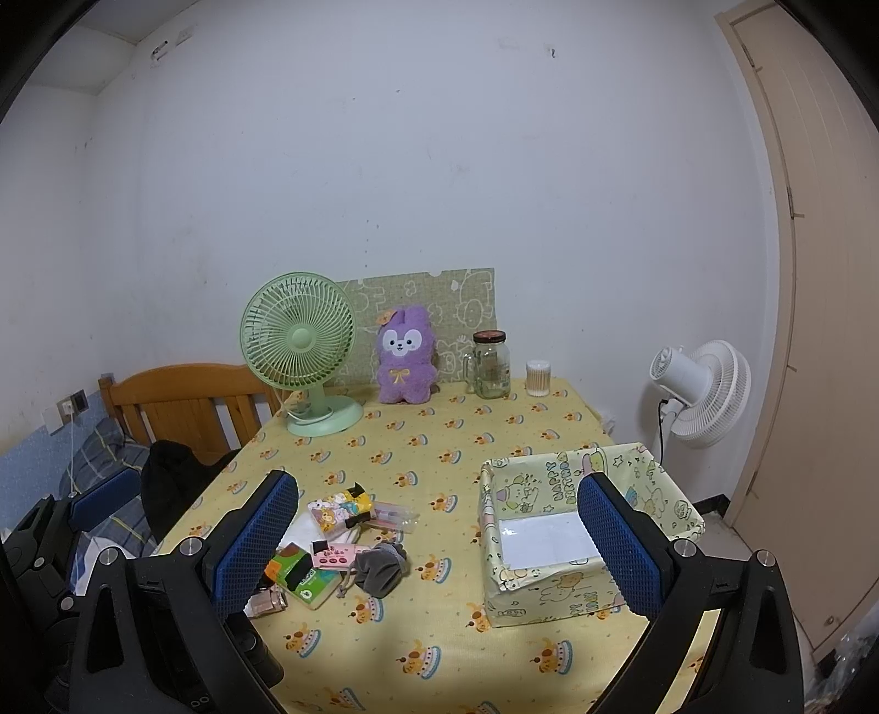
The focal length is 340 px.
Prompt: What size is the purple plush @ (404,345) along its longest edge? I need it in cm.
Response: roughly 22.1 centimetres

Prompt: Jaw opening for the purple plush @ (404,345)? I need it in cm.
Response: roughly 12.0 centimetres

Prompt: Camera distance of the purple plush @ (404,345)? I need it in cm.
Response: roughly 74.2 centimetres

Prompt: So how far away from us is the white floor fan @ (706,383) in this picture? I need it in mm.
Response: roughly 633 millimetres

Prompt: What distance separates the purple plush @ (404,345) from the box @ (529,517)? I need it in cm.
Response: roughly 47.8 centimetres

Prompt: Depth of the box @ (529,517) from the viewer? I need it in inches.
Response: roughly 14.5 inches

